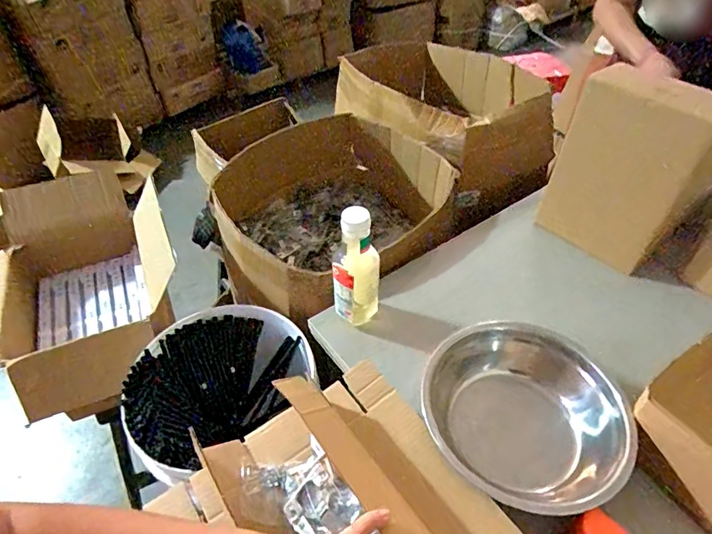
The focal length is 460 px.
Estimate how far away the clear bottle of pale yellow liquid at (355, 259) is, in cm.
69.5
